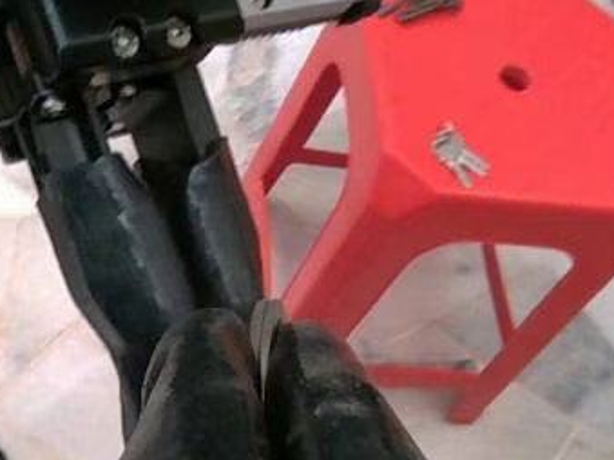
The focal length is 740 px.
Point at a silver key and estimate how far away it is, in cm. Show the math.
Position in the image: (448, 145)
Edges: (436, 132), (475, 175)
Size in pixels = sqrt((475 - 436)^2 + (175 - 132)^2) = 58 px
Physical size: about 4.7 cm
Depth = focal length * physical size / size in pixels = 740 * 4.7 / 58 = 60.0 cm
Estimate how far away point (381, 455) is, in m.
0.06
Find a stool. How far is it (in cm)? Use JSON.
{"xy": [526, 69], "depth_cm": 62.3}
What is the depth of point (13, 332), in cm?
84.2
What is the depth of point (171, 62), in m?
0.14
